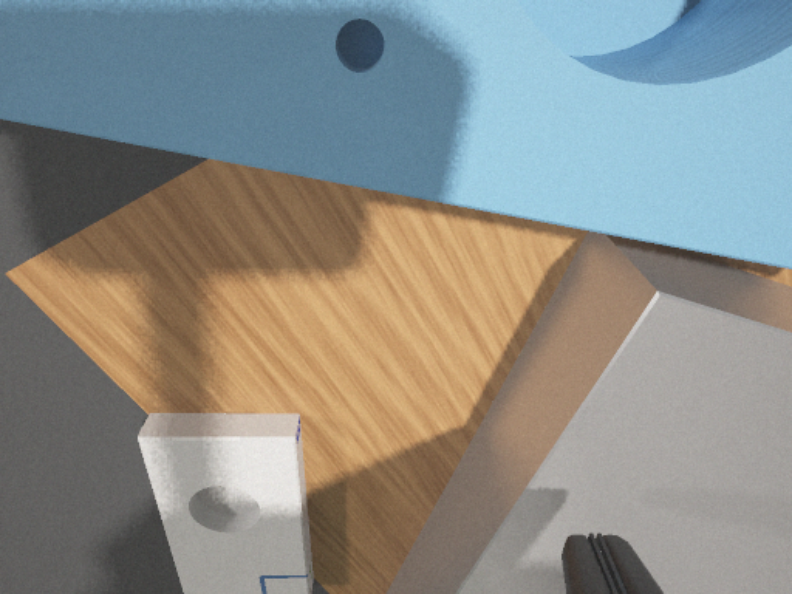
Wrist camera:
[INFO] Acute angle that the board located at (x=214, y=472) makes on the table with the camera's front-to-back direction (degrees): 4°
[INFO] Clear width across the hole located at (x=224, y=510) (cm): 2 cm
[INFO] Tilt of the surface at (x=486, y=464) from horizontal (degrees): 90°
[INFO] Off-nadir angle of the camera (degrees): 30°
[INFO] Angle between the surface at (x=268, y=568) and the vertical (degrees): 90°
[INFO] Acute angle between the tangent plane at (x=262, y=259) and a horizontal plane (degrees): 0°
